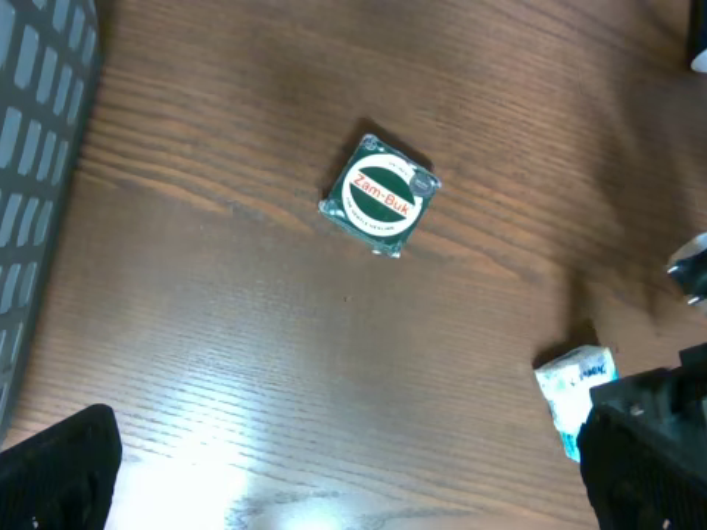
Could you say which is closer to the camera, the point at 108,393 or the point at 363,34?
the point at 108,393

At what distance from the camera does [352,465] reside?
348 millimetres

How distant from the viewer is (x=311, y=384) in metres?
0.34

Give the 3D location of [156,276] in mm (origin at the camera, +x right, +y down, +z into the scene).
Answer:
(-135, 8, 325)

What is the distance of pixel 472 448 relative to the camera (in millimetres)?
362

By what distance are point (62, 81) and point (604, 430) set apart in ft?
0.94

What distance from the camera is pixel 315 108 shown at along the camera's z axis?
34.1cm

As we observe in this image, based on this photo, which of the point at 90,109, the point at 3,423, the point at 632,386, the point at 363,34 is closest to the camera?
the point at 632,386

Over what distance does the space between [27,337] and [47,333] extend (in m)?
0.02

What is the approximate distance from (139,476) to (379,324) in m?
0.20

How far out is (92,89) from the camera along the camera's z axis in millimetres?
305

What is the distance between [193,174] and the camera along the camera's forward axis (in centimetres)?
32.8

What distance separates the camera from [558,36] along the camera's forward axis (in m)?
0.37

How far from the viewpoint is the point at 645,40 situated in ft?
1.25

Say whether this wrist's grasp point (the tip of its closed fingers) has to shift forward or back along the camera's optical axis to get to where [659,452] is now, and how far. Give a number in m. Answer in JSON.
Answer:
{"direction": "back", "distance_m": 0.022}

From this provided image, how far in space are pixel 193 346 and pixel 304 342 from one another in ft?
0.25

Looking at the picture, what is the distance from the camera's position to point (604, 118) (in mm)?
376

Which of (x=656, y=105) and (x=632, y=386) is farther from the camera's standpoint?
(x=656, y=105)

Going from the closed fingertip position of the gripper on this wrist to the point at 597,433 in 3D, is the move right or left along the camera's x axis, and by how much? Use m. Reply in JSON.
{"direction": "right", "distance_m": 0.047}

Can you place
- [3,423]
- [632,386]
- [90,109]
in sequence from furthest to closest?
[90,109], [3,423], [632,386]

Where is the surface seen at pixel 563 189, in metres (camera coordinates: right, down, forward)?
(0.162, -0.059, 0.371)

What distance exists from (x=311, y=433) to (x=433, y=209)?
186 mm

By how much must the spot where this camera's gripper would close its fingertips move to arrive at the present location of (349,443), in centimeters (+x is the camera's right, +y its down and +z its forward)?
(0.0, 9.6, 25.2)

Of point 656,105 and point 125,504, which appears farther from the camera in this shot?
point 656,105

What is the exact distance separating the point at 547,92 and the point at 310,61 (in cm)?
18.2

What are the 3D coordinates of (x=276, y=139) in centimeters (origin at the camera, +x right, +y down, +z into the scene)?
(-5.5, -8.9, 33.7)

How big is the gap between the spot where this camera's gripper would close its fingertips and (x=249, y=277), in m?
0.25
